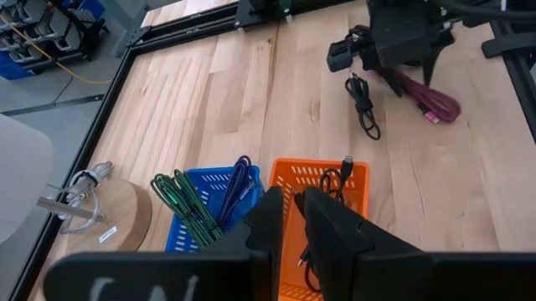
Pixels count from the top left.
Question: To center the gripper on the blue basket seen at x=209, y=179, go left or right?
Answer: left

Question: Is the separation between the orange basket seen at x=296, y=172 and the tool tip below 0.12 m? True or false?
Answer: false

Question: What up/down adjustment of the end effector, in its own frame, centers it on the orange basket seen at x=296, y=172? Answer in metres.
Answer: down 0.085 m

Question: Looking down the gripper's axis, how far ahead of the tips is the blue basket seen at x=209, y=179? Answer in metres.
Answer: around 0.251 m

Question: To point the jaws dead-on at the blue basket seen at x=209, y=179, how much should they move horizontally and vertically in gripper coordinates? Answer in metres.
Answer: left 0.096 m; down 0.110 m

